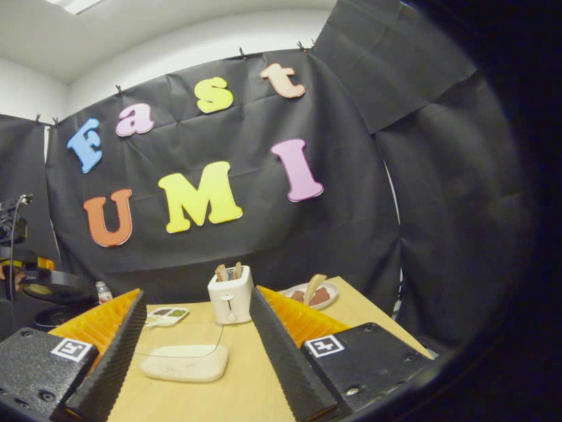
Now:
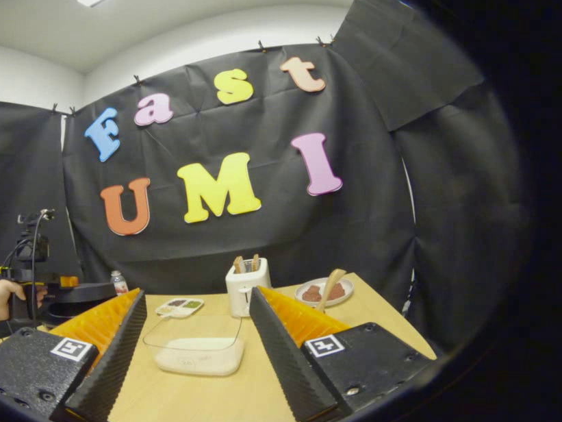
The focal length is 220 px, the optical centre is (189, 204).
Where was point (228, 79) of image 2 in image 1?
[209, 88]
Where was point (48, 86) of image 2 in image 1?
[33, 96]
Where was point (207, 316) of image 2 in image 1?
[191, 324]
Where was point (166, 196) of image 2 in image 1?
[148, 206]
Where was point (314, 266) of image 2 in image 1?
[297, 272]
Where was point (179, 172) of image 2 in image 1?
[160, 182]
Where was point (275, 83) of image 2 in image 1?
[255, 90]
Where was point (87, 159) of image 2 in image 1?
[70, 171]
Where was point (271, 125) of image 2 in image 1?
[251, 133]
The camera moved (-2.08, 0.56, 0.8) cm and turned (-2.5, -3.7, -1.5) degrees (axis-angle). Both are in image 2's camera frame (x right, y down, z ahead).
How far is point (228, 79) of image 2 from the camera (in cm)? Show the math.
Same point in image 1: (209, 88)
Lens distortion: too large to triangulate
Estimated depth ≈ 98.7 cm
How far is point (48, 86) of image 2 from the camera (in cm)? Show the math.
Same point in image 1: (33, 96)
Lens distortion: too large to triangulate
Estimated depth ≈ 159.0 cm
